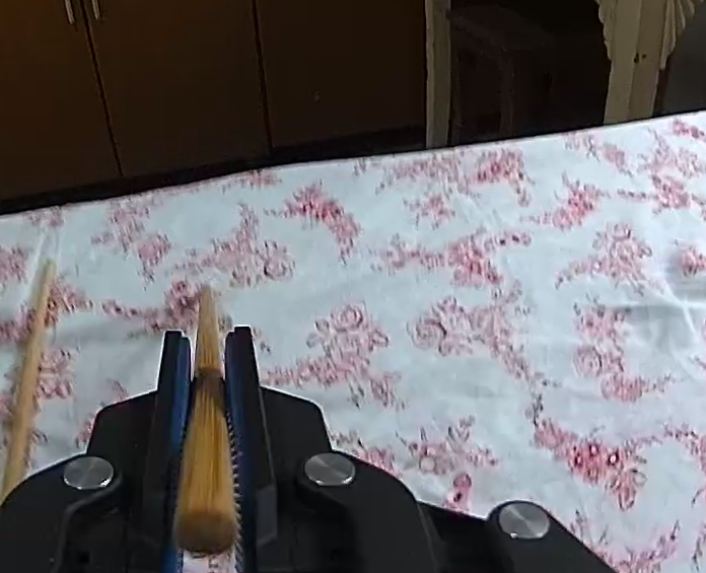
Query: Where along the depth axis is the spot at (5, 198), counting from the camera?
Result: 55 in.
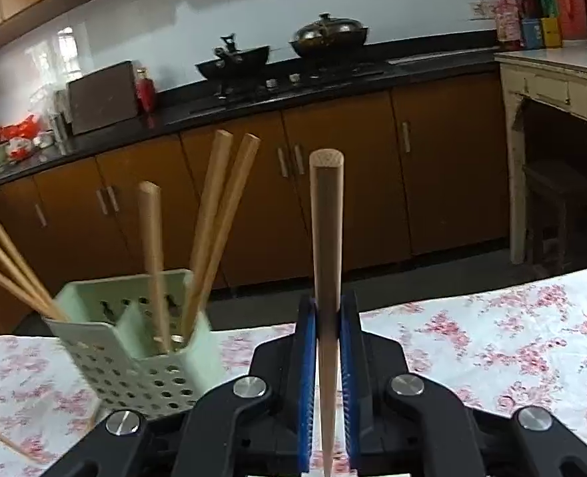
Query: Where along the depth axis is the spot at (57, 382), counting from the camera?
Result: 17 in.
